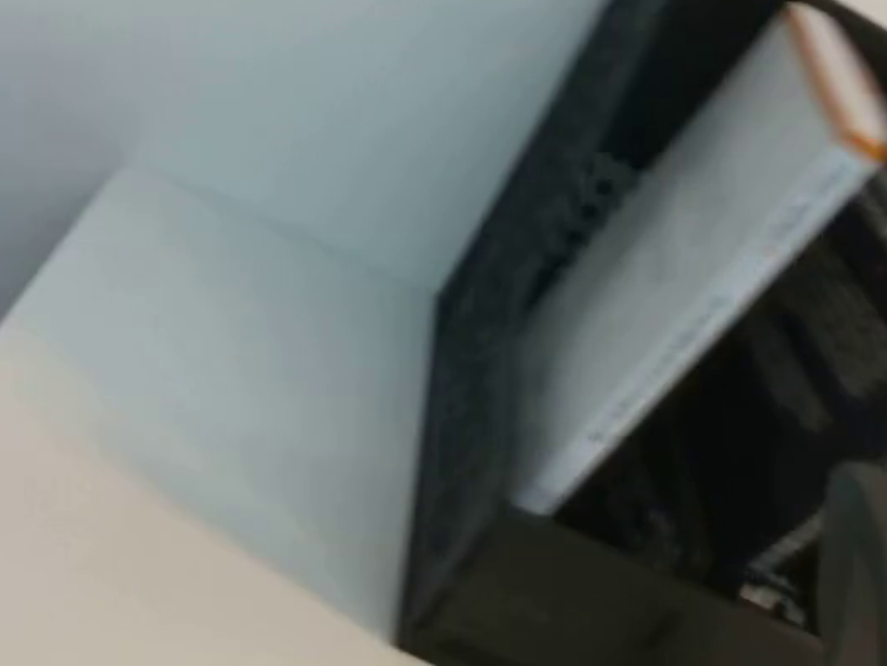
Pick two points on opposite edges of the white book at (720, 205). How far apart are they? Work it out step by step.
Physical size ≈ 21.3 cm
Endpoints: (522, 415), (859, 59)
Size in the image = √((859 − 522)² + (415 − 59)²) = 490 px
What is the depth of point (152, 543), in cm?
41.5
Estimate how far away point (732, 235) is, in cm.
36.9
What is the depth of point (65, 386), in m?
0.455
